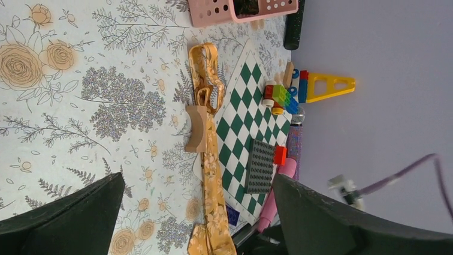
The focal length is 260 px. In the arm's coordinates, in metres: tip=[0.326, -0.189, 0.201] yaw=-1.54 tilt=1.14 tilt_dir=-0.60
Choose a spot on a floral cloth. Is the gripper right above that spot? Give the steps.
Floral cloth: pixel (69, 89)
Going straight down, the gripper lands at: (53, 157)
Gap right in the image: about 0.016 m
Gap up in the image: about 0.073 m
Image right, in the arm's axes = (cos(yaw), sin(yaw)) = (cos(-1.54), sin(-1.54)) = (0.031, -1.000)
Image up, in the arm's axes = (-sin(yaw), cos(yaw)) = (1.000, 0.031)
Move = gap right * image right + gap up * image up = 0.016 * (0.031, -1.000) + 0.073 * (1.000, 0.031) = (0.073, -0.014) m
New position = tip + move = (0.326, -0.189) + (0.073, -0.014) = (0.399, -0.203) m
Distance to move = sqrt(0.073^2 + (-0.014)^2) = 0.074 m
Lined up (within 0.02 m)? 0.074 >= 0.02, so no
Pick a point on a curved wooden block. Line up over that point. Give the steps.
Curved wooden block: pixel (196, 145)
Going straight down, the gripper lands at: (53, 157)
Gap right in the image: about 0.211 m
Gap up in the image: about 0.006 m
Image right, in the arm's axes = (cos(yaw), sin(yaw)) = (cos(-1.54), sin(-1.54)) = (0.031, -1.000)
Image up, in the arm's axes = (-sin(yaw), cos(yaw)) = (1.000, 0.031)
Move = gap right * image right + gap up * image up = 0.211 * (0.031, -1.000) + 0.006 * (1.000, 0.031) = (0.013, -0.211) m
New position = tip + move = (0.326, -0.189) + (0.013, -0.211) = (0.339, -0.400) m
Distance to move = sqrt(0.013^2 + (-0.211)^2) = 0.211 m
Lined up before moving (within 0.02 m)? 0.211 >= 0.02, so no
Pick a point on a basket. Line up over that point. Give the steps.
Basket: pixel (212, 12)
Going straight down, the gripper lands at: (53, 157)
Gap right in the image: about 0.210 m
Gap up in the image: about 0.210 m
Image right, in the arm's axes = (cos(yaw), sin(yaw)) = (cos(-1.54), sin(-1.54)) = (0.031, -1.000)
Image up, in the arm's axes = (-sin(yaw), cos(yaw)) = (1.000, 0.031)
Move = gap right * image right + gap up * image up = 0.210 * (0.031, -1.000) + 0.210 * (1.000, 0.031) = (0.217, -0.203) m
New position = tip + move = (0.326, -0.189) + (0.217, -0.203) = (0.543, -0.392) m
Distance to move = sqrt(0.217^2 + (-0.203)^2) = 0.297 m
Lined up before moving (within 0.02 m)? 0.297 >= 0.02, so no
